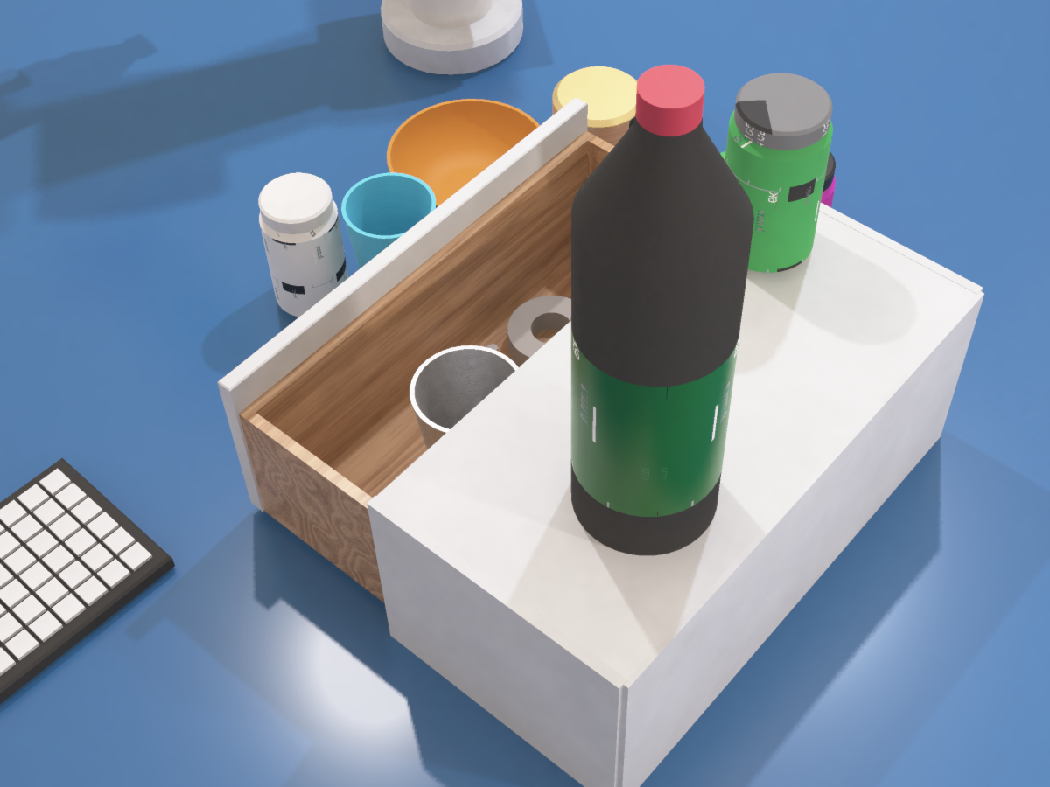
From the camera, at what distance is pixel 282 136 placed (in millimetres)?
1362

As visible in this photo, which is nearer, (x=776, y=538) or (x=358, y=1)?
(x=776, y=538)

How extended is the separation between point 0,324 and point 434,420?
0.392 metres

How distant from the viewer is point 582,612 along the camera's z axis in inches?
34.07

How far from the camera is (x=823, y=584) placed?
1055 mm

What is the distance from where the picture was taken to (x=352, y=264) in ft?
4.133

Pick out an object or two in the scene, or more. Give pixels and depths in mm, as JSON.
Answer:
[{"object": "bottle", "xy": [655, 323], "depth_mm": 731}]

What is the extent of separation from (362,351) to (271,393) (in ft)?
0.273

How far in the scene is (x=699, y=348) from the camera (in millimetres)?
752

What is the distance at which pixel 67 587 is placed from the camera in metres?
1.051

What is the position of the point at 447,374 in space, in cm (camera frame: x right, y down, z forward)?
(-5.4, -1.3, 106.9)

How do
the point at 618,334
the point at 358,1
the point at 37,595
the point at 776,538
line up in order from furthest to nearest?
the point at 358,1 → the point at 37,595 → the point at 776,538 → the point at 618,334

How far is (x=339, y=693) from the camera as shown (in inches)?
39.76

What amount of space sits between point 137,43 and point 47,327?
0.362 metres

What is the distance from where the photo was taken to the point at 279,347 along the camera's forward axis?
39.74 inches

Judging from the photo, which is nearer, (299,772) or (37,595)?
(299,772)

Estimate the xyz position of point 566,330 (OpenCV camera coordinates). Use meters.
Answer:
(0.027, -0.042, 1.001)

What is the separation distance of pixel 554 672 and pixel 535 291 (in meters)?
0.418
